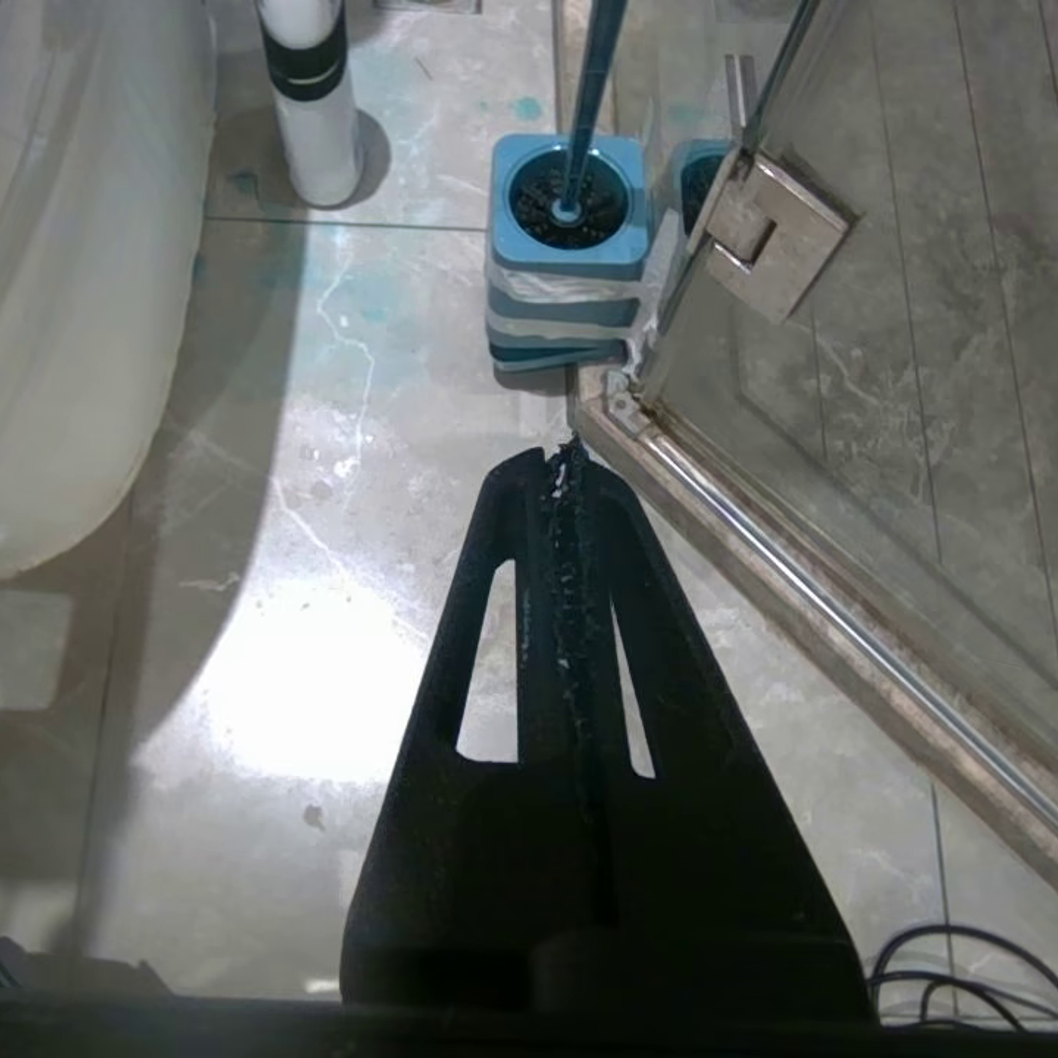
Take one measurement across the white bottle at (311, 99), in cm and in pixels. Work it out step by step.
Physical size ≈ 5.3 cm
Edge pixels: (277, 105), (351, 94)
Size in pixels = √((351 - 277)² + (105 - 94)²) = 75 px
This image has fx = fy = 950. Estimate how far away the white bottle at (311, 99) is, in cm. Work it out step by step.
Distance from the camera = focal length × physical size / size in pixels = 950 × 5.3 / 75 = 67.1 cm
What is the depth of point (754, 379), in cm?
53.7
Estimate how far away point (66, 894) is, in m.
0.622
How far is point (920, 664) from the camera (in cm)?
61.1
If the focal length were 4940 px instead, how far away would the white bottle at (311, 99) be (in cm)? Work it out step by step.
Distance from the camera = focal length × physical size / size in pixels = 4940 × 5.3 / 75 = 349.1 cm
